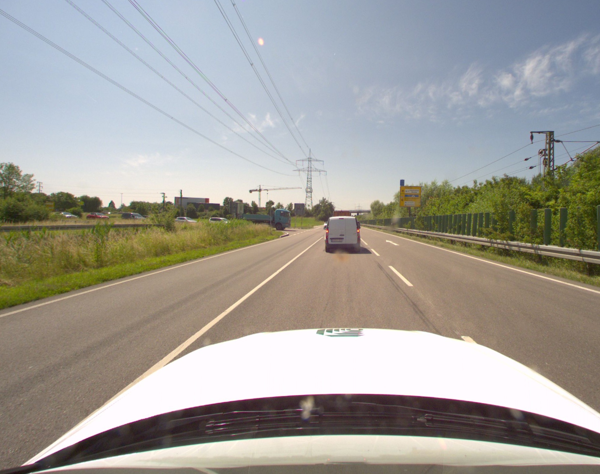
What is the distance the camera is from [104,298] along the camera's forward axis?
652 cm

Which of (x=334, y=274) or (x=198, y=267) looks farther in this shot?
(x=198, y=267)

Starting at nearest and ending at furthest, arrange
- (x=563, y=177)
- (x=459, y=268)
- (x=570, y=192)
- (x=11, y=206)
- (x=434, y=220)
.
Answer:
1. (x=459, y=268)
2. (x=570, y=192)
3. (x=563, y=177)
4. (x=434, y=220)
5. (x=11, y=206)

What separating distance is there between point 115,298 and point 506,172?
1923 centimetres

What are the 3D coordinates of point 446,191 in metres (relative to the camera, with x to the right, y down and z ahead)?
(17.13, -5.17, 31.25)

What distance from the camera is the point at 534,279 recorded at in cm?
672

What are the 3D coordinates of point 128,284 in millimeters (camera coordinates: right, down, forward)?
(-4259, 1155, 7967)

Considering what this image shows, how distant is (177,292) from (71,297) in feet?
6.68

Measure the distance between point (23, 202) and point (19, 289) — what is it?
53.7m

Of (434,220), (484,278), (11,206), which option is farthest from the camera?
(11,206)

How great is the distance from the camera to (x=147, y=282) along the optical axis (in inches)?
317

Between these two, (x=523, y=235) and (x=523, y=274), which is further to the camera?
(x=523, y=235)

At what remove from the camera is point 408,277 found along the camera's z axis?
742 cm

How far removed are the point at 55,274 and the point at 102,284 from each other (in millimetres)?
2363

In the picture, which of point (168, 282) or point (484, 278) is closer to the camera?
point (484, 278)

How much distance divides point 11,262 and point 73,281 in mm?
2690

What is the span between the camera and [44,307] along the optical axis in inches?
241

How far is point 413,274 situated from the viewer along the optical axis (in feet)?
25.9

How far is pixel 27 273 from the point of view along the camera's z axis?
8.87 meters

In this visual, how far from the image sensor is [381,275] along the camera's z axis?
780 centimetres

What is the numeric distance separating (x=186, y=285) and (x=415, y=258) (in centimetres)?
840

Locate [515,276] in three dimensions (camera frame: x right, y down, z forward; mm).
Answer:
(5730, 1062, 7044)

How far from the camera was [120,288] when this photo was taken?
7520 millimetres
